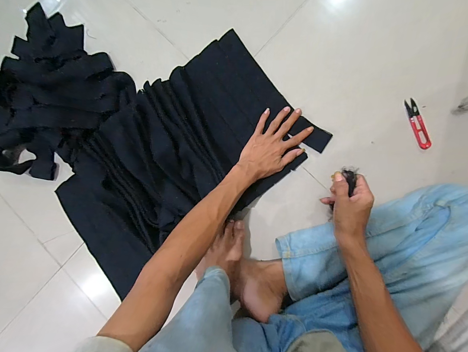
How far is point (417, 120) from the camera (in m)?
0.446
